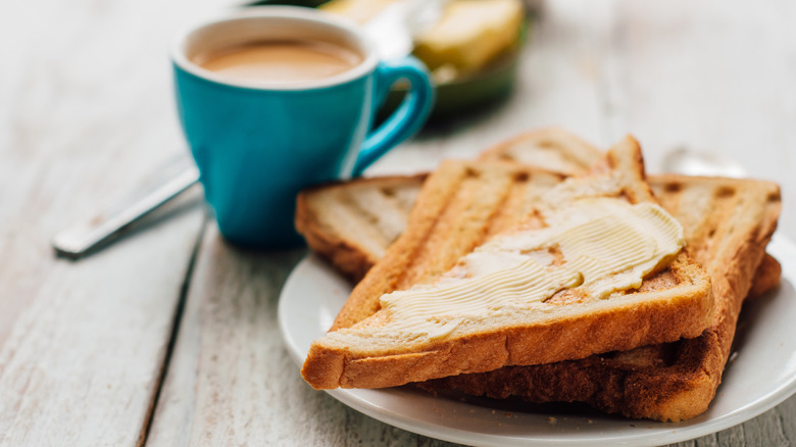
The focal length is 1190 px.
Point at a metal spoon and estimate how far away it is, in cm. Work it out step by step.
Pixel: (127, 209)
Endpoints: (57, 253), (195, 166)
Apparent size = sqrt((195 - 57)**2 + (253 - 166)**2) = 163 px
Physical size ~ 6.3 cm
Distance = focal length * physical size / apparent size = 1190 * 6.3 / 163 = 46.0 cm
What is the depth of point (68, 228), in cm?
46.1
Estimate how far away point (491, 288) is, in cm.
36.2
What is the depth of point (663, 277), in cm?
36.7
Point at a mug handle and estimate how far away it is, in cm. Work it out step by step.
Pixel: (403, 111)
Endpoints: (357, 176), (418, 61)
Apparent size = sqrt((418 - 357)**2 + (176 - 61)**2) = 130 px
Physical size ~ 5.1 cm
Distance = focal length * physical size / apparent size = 1190 * 5.1 / 130 = 46.7 cm
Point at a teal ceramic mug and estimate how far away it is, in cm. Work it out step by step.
Pixel: (286, 118)
Endpoints: (194, 157), (418, 63)
Apparent size = sqrt((418 - 194)**2 + (157 - 63)**2) = 243 px
Physical size ~ 8.9 cm
Distance = focal length * physical size / apparent size = 1190 * 8.9 / 243 = 43.6 cm
